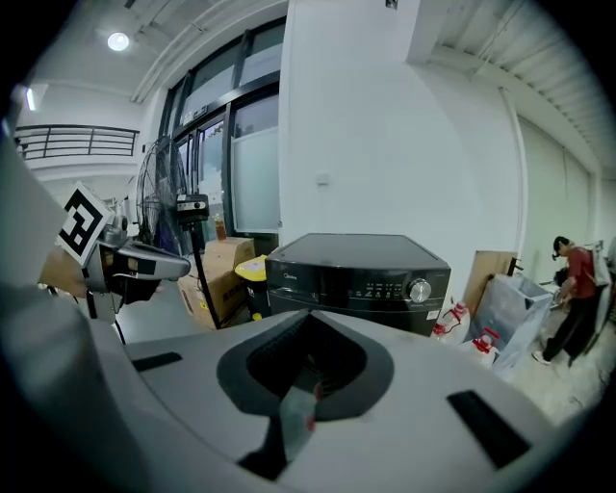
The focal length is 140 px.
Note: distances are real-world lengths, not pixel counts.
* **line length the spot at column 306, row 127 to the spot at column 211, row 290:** 1.569 m
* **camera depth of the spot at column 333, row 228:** 1.143 m
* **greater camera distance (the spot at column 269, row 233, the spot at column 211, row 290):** The spot at column 269, row 233
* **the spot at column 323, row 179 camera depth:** 1.084 m
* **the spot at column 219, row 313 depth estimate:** 1.115 m
